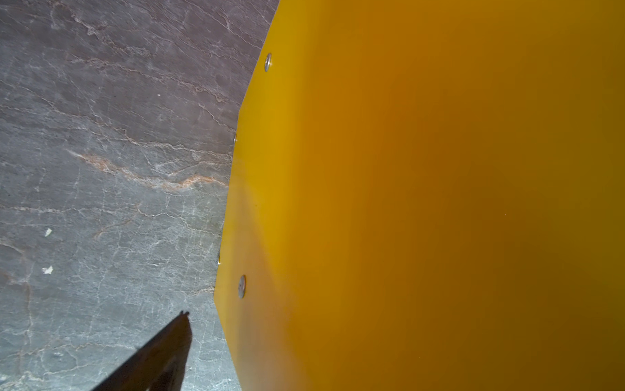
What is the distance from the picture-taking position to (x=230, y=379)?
23.4 cm

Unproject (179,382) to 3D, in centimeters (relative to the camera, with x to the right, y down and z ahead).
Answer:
(-5.0, 6.5, 8.4)

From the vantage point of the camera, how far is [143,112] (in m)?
0.229

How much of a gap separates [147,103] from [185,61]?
2.49 inches

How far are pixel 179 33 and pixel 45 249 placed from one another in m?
0.237

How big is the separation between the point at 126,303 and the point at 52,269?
6.1 centimetres

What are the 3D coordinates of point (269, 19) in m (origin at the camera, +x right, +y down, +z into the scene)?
(-0.060, -0.227, 0.315)

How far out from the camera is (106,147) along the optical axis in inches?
8.31

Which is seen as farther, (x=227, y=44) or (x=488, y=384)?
(x=227, y=44)

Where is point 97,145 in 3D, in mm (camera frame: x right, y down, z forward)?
(-201, -44, 208)

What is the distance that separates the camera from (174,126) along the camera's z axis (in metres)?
0.241

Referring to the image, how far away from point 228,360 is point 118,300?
118mm

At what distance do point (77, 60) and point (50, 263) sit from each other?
17.4cm

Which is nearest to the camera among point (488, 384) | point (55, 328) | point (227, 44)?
point (488, 384)

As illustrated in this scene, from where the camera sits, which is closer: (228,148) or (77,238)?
(77,238)

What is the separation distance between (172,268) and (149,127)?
0.136m

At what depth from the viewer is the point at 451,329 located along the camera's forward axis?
38 mm

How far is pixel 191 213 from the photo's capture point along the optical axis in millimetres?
237

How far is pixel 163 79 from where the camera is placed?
0.242 meters

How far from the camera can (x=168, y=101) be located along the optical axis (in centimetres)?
24.1

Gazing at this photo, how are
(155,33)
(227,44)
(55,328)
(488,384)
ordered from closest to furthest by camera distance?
1. (488,384)
2. (55,328)
3. (155,33)
4. (227,44)

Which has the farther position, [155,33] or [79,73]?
[155,33]

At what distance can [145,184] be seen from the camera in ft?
0.727
